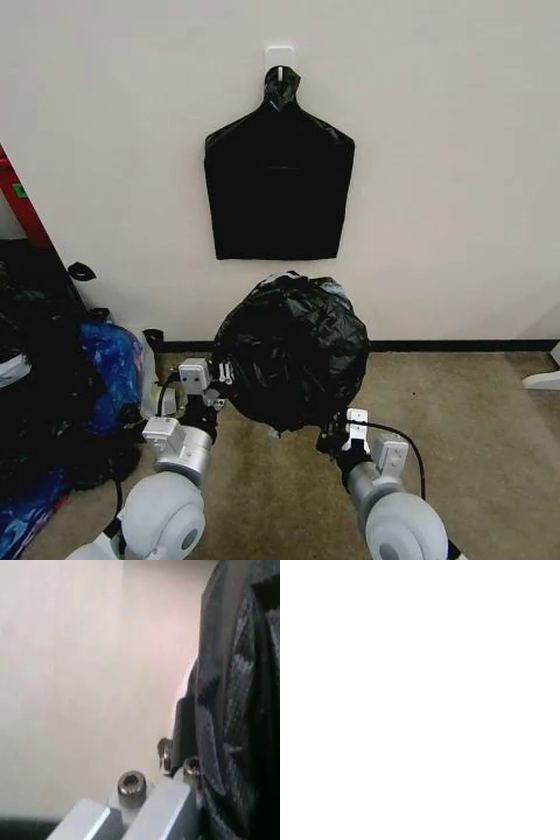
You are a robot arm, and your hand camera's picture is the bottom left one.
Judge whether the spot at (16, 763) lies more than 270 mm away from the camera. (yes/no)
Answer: yes
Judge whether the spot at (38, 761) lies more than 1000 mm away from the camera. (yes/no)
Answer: no
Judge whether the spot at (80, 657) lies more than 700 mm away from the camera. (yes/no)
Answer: no
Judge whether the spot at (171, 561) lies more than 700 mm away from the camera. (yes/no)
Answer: no
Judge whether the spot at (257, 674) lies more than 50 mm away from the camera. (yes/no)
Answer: yes
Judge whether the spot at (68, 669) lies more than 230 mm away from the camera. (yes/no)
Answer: yes
